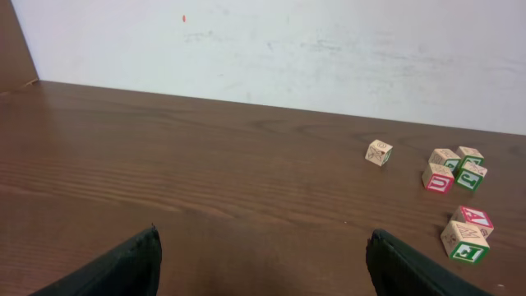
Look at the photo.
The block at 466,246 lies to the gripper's right.
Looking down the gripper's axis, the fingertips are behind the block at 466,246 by 14.0 cm.
